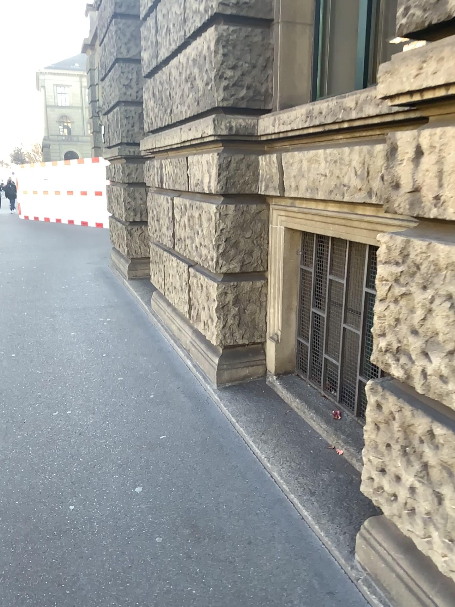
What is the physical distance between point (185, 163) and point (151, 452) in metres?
2.10

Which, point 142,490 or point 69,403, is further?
point 69,403

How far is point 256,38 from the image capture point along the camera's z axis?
301 cm

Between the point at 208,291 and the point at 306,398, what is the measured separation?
3.14 ft

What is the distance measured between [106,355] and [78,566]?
7.78ft

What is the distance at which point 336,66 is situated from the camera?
307cm

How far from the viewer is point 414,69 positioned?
4.50 ft

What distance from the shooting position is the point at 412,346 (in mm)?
1506

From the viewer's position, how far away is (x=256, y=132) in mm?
2996

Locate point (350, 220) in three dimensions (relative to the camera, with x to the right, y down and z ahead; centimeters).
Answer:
(58, -36, 235)

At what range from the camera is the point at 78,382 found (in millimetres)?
3734

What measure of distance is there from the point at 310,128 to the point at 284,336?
143 centimetres

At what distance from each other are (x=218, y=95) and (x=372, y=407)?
7.30 ft

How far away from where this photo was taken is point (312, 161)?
8.58 ft

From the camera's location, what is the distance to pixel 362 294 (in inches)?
101

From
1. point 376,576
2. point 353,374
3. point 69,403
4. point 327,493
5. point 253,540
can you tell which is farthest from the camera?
point 69,403

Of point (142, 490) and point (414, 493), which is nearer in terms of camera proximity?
point (414, 493)

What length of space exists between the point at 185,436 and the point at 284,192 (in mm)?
1554

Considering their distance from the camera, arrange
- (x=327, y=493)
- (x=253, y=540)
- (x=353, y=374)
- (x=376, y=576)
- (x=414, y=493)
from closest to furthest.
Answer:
(x=414, y=493) < (x=376, y=576) < (x=253, y=540) < (x=327, y=493) < (x=353, y=374)

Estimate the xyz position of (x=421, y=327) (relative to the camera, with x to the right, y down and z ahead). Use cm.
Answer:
(57, 9, 147)

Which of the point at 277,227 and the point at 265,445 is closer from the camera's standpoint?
the point at 265,445

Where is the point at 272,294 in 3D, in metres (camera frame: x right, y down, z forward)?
(0.31, -0.02, 3.33)

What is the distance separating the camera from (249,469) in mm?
2572
